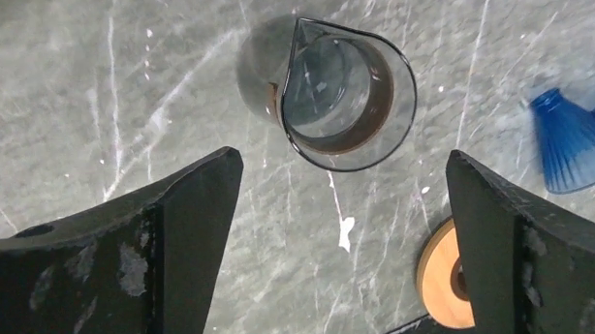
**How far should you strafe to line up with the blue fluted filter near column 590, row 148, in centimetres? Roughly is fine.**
The left-right offset of the blue fluted filter near column 590, row 148 with respect to the end effector is 22 centimetres to the right.

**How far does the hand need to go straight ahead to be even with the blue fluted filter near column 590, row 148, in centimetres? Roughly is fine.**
To be level with the blue fluted filter near column 590, row 148, the gripper must still advance 14 centimetres.

